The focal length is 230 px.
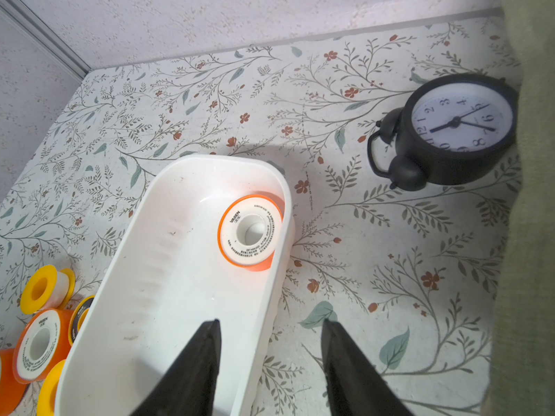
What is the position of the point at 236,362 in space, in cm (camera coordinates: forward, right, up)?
(21.7, -3.8, -13.3)

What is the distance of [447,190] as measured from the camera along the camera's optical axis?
0.22 metres

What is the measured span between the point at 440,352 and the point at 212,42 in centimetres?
55.2

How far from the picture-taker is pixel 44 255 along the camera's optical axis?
1.178ft

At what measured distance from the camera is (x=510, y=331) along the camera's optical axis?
0.12 meters

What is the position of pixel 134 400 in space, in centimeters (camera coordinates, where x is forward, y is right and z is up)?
(22.3, -13.9, -17.4)

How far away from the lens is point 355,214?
238 mm

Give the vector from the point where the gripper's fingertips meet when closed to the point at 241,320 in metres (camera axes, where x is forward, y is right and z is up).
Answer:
(0.133, -0.033, -0.054)

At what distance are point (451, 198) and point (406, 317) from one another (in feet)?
0.36

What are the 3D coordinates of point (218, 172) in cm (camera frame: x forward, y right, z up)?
(24.6, -6.4, 3.6)

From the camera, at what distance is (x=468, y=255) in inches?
7.86

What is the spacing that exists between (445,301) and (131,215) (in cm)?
38.1

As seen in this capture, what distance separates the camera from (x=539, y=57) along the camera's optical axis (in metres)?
0.16

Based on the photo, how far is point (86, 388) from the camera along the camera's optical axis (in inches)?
7.90

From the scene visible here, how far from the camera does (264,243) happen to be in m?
0.23

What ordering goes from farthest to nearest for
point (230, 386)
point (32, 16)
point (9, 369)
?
point (32, 16) > point (9, 369) > point (230, 386)

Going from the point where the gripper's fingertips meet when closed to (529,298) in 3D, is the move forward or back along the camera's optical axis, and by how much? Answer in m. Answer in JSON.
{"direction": "forward", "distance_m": 0.021}

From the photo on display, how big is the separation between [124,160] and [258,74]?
26.4 cm

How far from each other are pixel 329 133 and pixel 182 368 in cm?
26.7

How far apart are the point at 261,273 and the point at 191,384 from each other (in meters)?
0.18

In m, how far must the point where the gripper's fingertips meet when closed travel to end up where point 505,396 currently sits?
0.11

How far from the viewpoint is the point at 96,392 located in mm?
206

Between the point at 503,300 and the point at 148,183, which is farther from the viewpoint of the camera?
the point at 148,183

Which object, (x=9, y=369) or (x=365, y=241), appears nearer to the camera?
(x=365, y=241)

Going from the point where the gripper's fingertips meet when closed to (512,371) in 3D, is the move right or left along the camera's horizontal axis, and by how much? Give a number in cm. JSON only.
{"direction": "right", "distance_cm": 10.8}

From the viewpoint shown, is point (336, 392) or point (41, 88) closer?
point (336, 392)

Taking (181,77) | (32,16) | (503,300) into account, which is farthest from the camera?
(32,16)
